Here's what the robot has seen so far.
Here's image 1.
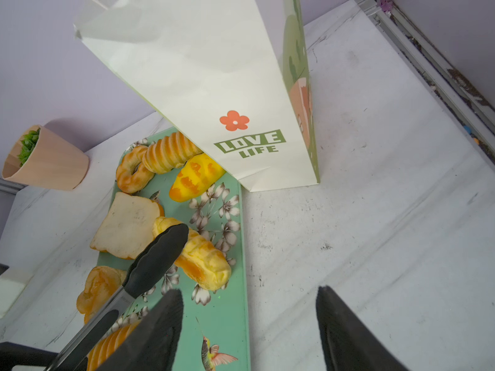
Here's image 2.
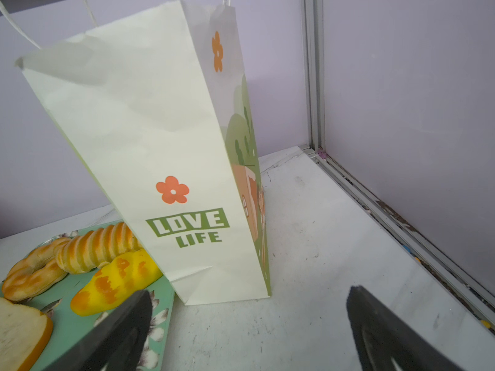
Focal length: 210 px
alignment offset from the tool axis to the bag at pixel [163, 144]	Left by 0.058 m and up by 0.041 m
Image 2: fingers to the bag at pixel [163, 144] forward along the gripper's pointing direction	0.082 m
